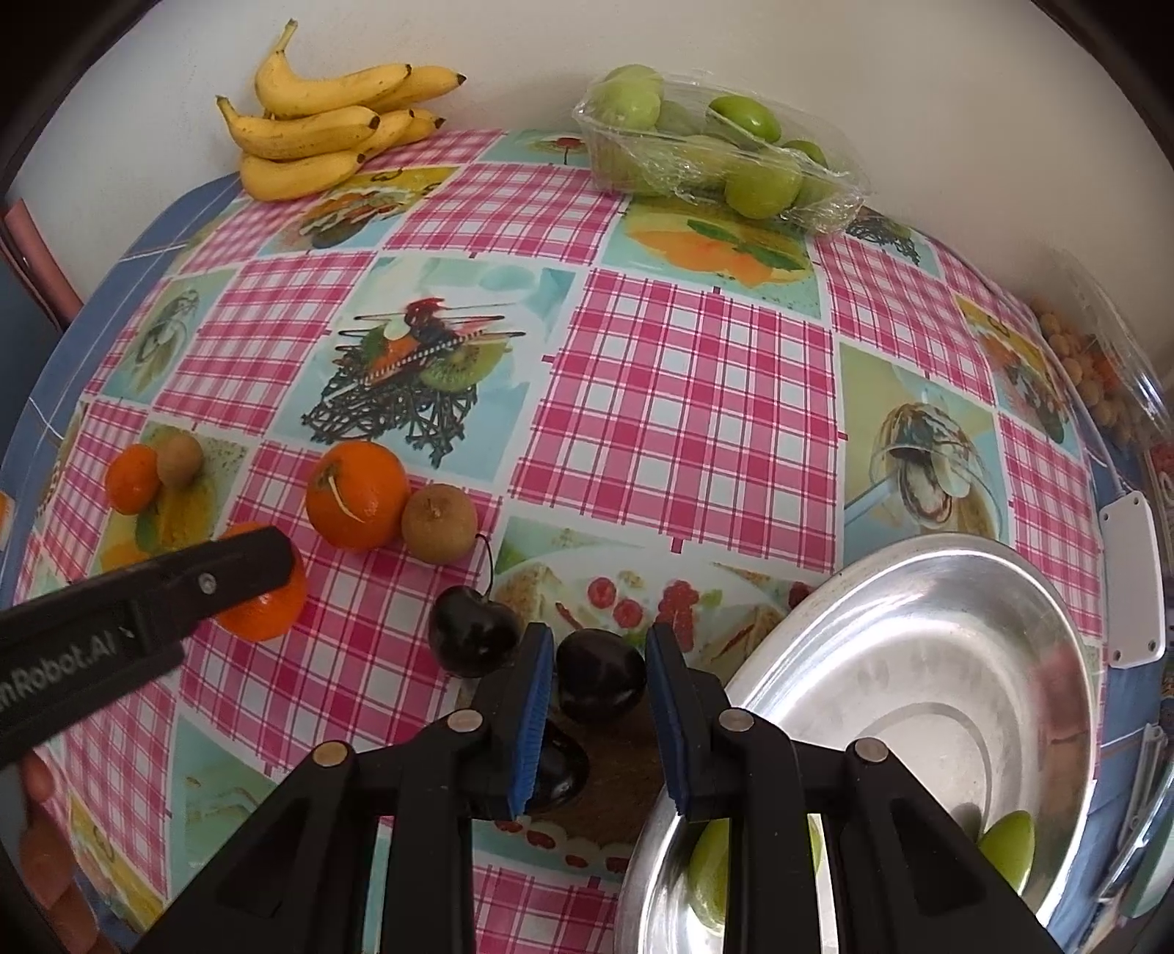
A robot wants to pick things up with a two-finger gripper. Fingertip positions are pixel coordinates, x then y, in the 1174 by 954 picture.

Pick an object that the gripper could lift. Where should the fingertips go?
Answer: [[384, 592], [418, 440]]

